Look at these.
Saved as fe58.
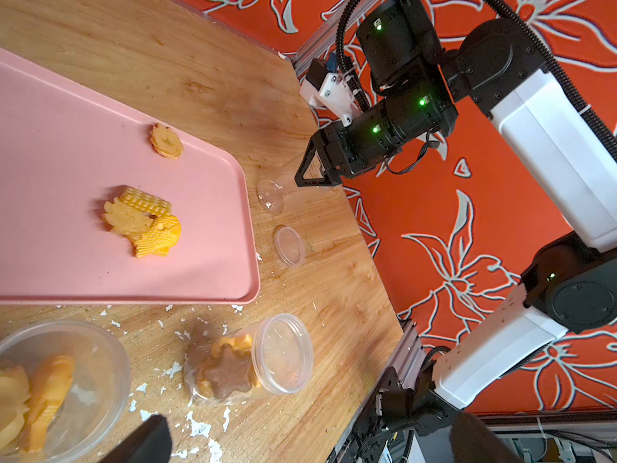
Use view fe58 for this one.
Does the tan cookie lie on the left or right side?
Left
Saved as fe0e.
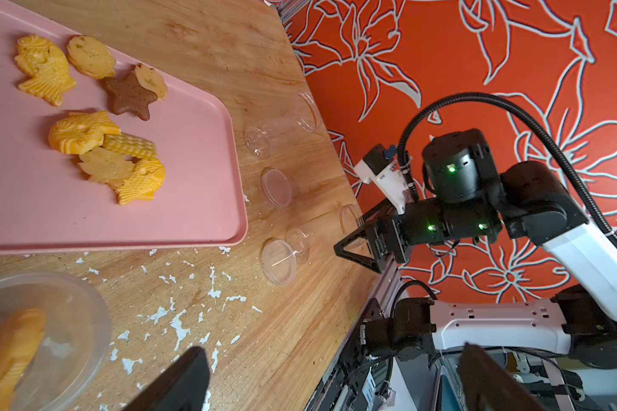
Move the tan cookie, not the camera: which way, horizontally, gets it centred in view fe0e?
Right
